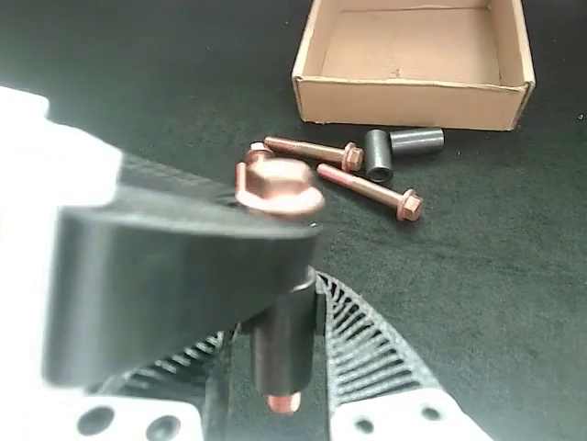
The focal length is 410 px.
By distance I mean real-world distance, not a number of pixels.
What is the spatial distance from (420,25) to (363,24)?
5.0 cm

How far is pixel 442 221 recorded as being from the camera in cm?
25.8

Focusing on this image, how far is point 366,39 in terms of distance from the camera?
1.183ft

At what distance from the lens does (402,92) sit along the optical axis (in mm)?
279

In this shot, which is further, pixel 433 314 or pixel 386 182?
pixel 386 182

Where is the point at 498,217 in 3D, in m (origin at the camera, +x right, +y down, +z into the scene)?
(0.120, -0.002, 0.255)

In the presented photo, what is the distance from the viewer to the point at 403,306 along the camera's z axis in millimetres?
232

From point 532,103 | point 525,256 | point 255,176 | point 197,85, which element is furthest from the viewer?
point 197,85

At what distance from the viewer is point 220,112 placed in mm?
343

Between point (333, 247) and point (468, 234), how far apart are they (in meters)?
0.08

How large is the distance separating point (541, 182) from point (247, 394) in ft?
0.72

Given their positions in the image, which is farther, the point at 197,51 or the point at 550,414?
the point at 197,51

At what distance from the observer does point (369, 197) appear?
274 millimetres

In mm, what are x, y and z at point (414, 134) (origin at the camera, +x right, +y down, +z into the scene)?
(75, -58, 279)

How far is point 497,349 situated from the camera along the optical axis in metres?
0.21

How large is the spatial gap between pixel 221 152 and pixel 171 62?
136mm

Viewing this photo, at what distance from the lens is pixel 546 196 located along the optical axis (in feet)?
0.85

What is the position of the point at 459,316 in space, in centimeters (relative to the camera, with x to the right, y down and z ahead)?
(8.5, 5.2, 22.4)

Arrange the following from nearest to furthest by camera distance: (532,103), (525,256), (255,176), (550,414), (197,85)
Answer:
(255,176) < (550,414) < (525,256) < (532,103) < (197,85)

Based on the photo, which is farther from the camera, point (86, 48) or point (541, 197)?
point (86, 48)

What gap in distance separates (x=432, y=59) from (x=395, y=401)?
12.45 inches

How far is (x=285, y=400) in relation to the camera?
0.13 m

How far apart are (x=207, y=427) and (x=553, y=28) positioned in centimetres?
40.4
